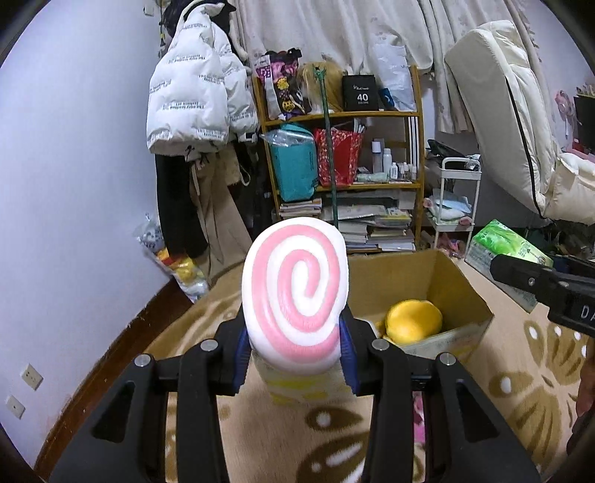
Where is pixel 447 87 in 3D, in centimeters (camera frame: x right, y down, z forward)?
(76.7, -77.1, 75.0)

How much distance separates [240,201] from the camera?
107.4 cm

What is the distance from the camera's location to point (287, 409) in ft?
0.72

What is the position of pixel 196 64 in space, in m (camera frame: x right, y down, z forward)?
(-0.326, -0.599, 0.544)

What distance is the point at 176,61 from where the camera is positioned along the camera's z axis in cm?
52.0

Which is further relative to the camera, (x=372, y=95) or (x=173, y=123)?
(x=372, y=95)

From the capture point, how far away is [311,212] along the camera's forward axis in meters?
1.03

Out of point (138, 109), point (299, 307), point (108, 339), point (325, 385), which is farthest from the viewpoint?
point (138, 109)

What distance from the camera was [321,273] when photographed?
0.10 metres

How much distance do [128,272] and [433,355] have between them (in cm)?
113.9

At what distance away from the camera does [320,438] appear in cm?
18.2

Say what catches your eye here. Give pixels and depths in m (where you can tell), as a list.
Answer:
- propped mattress (502, 111)
- white cart (457, 200): 0.843 m
- yellow soft toy (413, 321): 0.256 m
- pink-and-white swirl roll cushion (296, 294): 0.099 m
- open cardboard box (461, 294): 0.221 m
- cluttered wooden shelf (342, 148): 0.883 m

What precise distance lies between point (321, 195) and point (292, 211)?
0.15 metres

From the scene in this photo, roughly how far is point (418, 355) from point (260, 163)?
1.10m

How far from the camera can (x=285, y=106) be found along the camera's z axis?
0.84m

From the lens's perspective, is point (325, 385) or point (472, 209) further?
point (472, 209)

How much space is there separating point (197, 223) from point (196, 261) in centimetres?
18.6

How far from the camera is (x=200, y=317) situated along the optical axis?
41.5 centimetres
